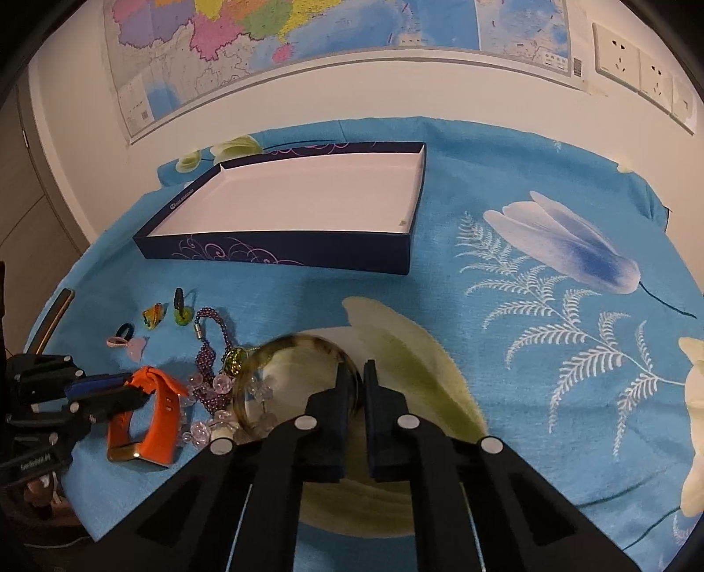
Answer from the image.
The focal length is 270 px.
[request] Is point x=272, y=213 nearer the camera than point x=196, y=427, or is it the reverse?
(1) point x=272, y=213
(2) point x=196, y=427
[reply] (2)
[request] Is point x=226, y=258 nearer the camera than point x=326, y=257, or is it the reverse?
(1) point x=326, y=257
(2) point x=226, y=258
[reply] (1)
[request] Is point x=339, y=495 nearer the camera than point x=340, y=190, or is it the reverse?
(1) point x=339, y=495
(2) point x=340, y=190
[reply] (1)
